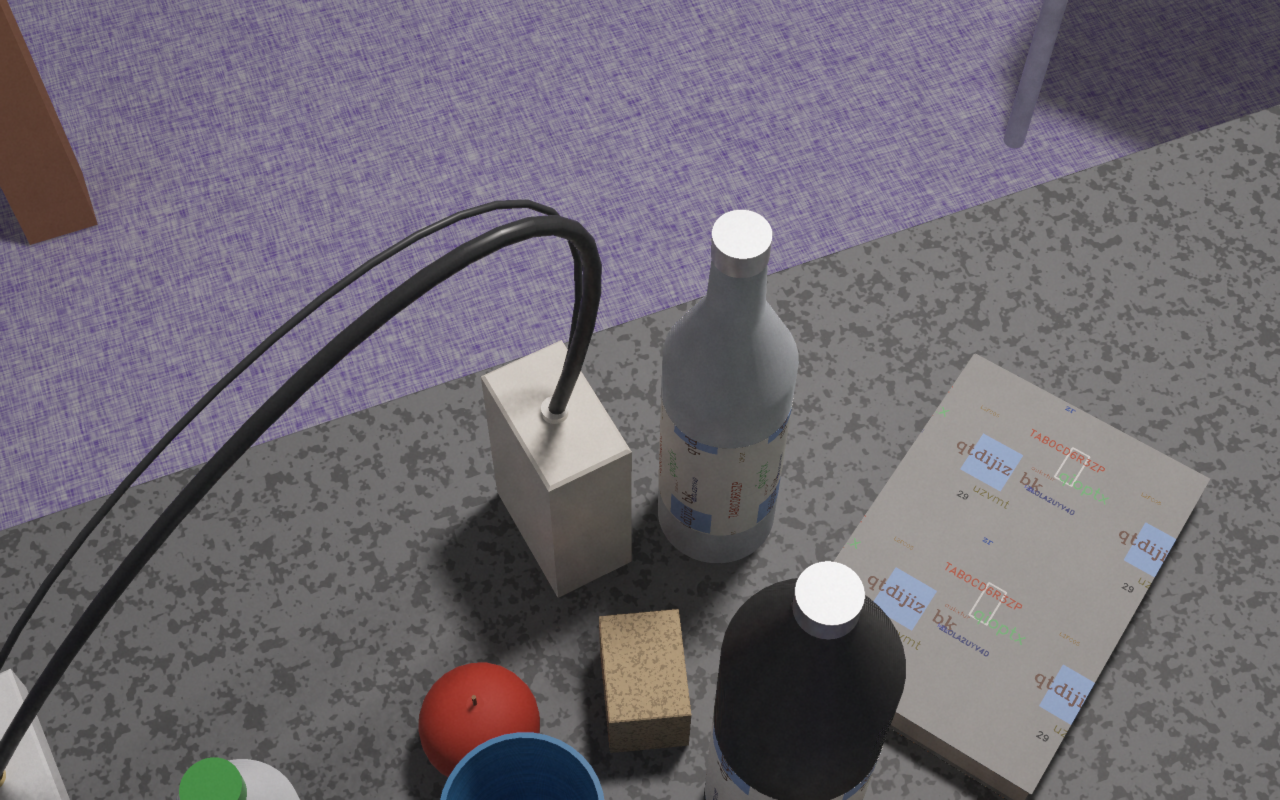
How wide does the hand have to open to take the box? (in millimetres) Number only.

49

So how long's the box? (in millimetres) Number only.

80

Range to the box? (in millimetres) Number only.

996

